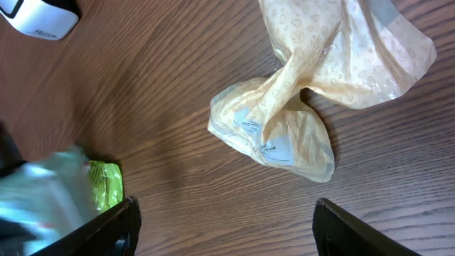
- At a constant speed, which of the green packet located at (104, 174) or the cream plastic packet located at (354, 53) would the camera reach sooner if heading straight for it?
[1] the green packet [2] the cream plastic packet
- [2]
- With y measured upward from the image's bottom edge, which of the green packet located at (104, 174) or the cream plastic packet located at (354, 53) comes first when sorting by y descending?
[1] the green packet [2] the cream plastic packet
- [2]
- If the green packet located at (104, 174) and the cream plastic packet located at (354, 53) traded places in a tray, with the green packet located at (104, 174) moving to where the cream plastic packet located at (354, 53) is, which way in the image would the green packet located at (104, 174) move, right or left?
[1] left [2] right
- [2]
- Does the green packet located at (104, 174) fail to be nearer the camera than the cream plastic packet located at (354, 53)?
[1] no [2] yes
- [2]
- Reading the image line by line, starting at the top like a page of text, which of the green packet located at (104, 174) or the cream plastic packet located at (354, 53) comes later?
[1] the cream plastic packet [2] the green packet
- [2]
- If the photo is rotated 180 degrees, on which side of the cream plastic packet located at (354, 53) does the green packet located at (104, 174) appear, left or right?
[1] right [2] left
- [1]
